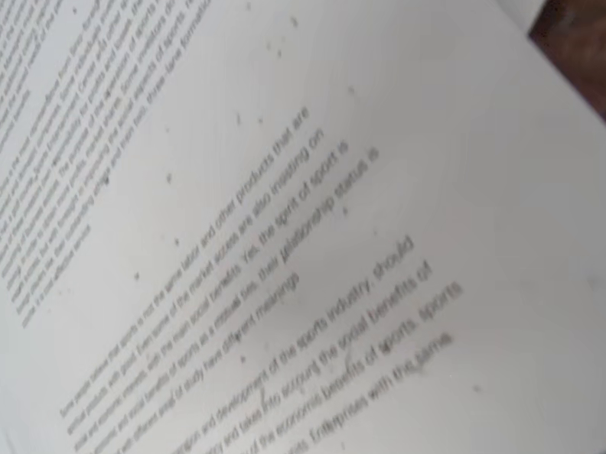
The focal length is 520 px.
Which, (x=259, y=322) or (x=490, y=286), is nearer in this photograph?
(x=490, y=286)

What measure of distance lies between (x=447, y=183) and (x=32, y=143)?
153 millimetres

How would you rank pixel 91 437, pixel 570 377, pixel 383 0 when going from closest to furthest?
1. pixel 570 377
2. pixel 383 0
3. pixel 91 437

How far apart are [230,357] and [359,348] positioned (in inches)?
1.57

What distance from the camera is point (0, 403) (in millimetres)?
205

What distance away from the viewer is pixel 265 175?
0.134m

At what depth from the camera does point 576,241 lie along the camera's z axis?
9.5 centimetres

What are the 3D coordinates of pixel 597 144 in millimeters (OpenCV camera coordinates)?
(52, -13, 94)

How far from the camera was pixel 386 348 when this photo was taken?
0.375 ft

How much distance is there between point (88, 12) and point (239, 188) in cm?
8.2

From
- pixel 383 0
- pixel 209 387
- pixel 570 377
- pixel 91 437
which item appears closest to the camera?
pixel 570 377

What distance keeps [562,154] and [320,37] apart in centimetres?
6.0

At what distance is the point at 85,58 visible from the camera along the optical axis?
0.176 m

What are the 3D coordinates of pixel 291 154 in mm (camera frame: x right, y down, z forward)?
(-3, -16, 130)

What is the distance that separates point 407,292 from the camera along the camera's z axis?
0.367ft

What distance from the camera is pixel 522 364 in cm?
9.8

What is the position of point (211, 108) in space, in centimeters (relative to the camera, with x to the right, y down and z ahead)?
(-2.4, -2.9, 14.4)

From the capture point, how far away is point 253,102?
137 millimetres

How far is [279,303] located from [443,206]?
0.047 m

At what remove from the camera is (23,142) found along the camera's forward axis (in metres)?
0.195

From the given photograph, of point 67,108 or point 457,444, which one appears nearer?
point 457,444

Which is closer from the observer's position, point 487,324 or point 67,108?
point 487,324
